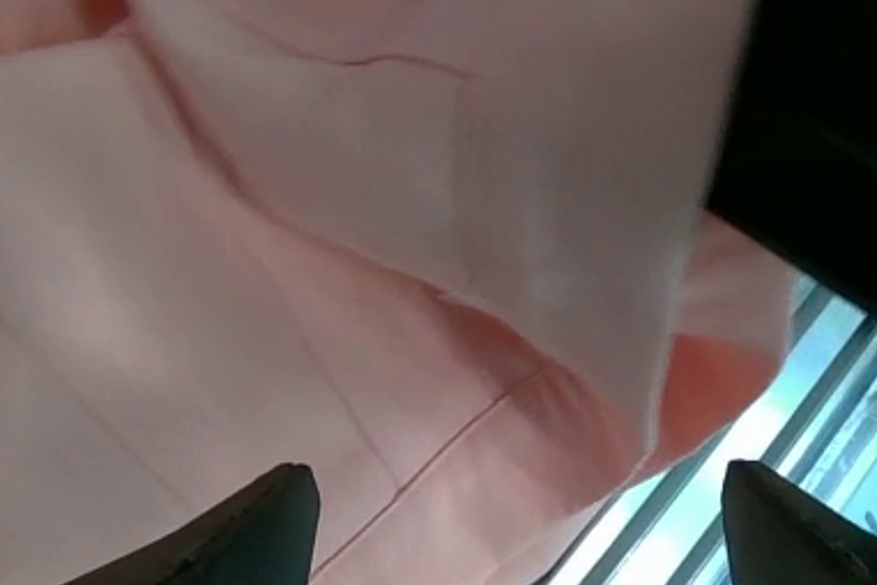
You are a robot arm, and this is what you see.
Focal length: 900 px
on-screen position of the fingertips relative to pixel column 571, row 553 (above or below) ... above
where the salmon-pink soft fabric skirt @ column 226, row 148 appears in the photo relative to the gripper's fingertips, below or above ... above
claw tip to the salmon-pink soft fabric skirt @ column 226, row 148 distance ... 0.117 meters
